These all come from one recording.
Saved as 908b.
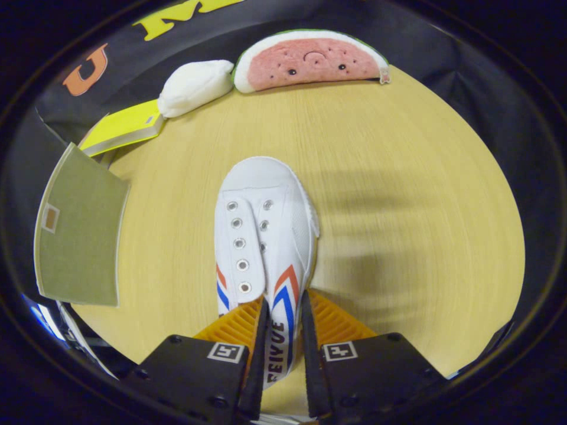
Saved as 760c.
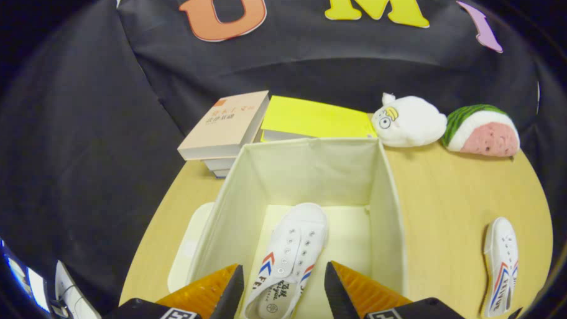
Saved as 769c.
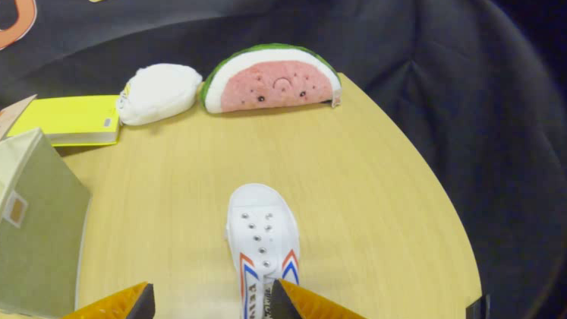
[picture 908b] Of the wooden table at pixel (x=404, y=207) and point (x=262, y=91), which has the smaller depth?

The wooden table at pixel (x=404, y=207).

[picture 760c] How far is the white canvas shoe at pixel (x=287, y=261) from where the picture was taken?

About 258 mm.

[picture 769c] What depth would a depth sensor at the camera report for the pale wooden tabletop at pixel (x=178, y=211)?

About 310 mm.

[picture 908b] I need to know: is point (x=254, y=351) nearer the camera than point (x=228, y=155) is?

Yep.

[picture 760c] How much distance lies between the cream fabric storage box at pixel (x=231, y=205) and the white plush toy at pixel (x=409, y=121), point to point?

About 405 mm.

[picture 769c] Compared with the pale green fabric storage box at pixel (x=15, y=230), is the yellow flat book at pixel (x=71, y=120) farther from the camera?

Yep.

